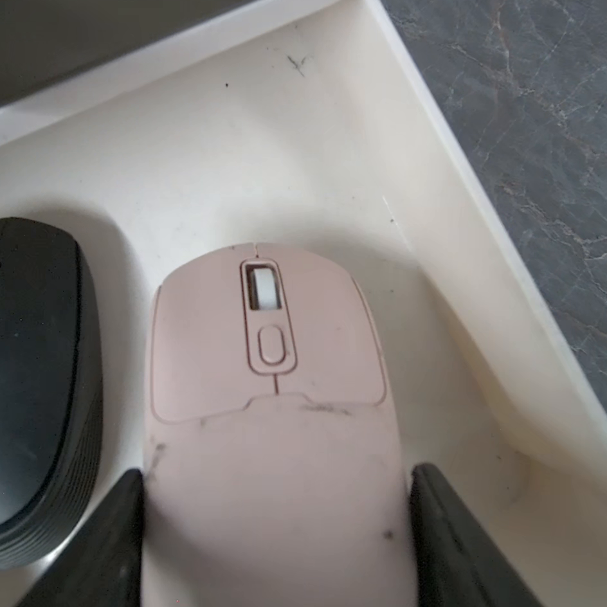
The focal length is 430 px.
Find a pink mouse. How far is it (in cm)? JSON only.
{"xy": [277, 543], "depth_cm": 7.1}
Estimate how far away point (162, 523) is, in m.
0.07
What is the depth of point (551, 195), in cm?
23.6
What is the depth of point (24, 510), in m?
0.11
